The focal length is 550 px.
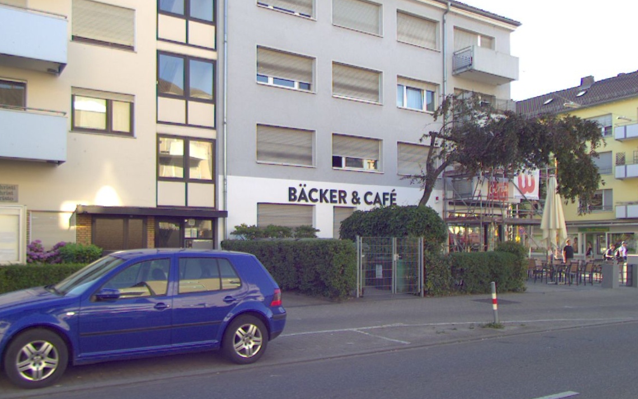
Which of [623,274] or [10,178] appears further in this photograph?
[623,274]

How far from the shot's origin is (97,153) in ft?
56.6

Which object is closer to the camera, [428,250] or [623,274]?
[428,250]

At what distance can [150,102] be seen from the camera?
60.4 ft

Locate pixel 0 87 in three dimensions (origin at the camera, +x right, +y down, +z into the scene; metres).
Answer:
(-10.64, -3.62, 18.04)

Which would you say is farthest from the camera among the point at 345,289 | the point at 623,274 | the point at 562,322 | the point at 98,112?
the point at 623,274

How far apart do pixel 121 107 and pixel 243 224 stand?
552cm

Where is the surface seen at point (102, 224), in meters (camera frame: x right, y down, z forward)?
(-6.97, 0.78, 17.30)

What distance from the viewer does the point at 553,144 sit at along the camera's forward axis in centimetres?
1563

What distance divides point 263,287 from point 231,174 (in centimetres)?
1285

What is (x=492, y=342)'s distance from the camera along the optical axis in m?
8.57

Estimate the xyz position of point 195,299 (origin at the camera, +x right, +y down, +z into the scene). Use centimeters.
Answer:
(-154, 119, 670)

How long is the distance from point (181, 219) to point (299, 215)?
15.2ft

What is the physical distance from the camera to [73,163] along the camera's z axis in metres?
16.8

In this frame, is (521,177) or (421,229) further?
(521,177)

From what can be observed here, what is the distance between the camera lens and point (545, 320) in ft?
36.0

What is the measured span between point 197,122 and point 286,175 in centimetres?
388

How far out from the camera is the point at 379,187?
23.8 m

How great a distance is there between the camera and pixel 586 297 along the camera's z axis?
15196 millimetres

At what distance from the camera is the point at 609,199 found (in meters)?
43.2

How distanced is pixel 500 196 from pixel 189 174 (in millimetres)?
14393

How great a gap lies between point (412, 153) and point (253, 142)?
8162mm

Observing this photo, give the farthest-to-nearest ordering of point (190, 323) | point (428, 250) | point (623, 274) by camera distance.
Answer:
1. point (623, 274)
2. point (428, 250)
3. point (190, 323)
